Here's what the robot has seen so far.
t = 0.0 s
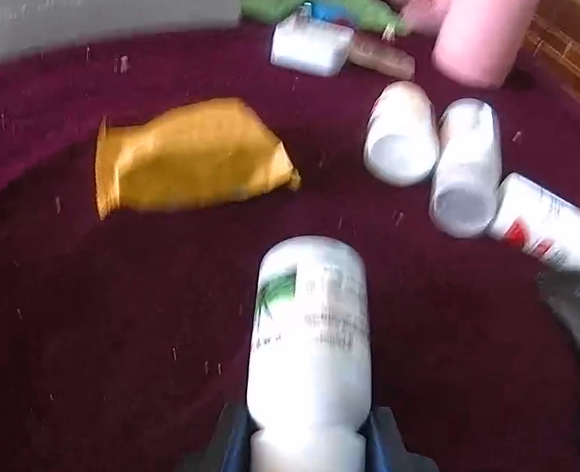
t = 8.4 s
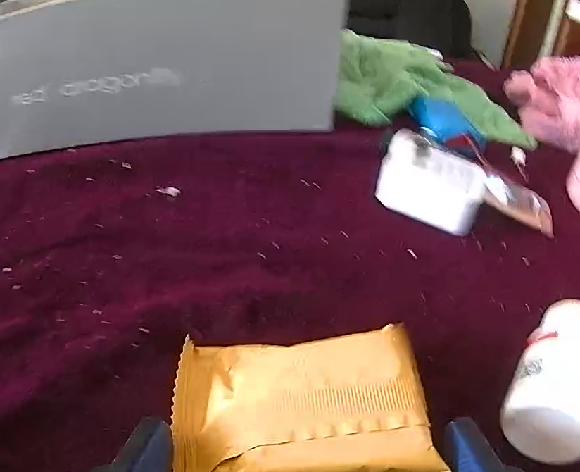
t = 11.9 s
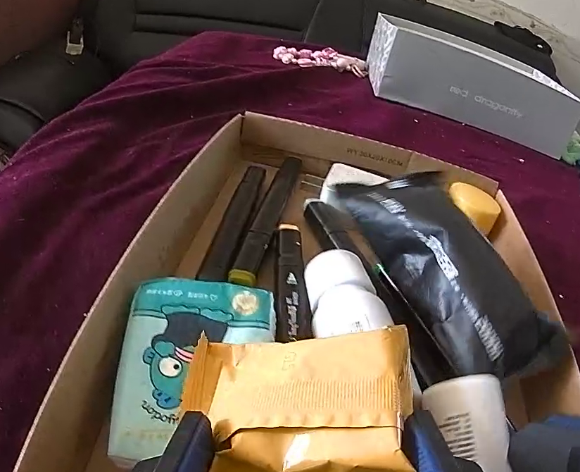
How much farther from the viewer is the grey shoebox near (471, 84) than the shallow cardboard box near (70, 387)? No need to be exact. 0.36 metres
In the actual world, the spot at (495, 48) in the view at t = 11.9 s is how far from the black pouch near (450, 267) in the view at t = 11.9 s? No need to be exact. 1.58 metres
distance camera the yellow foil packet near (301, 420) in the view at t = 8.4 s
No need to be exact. 0.10 metres
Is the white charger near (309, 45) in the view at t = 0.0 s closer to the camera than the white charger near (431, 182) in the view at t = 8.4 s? no
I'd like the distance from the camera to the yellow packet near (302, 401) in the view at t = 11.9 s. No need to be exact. 0.10 metres
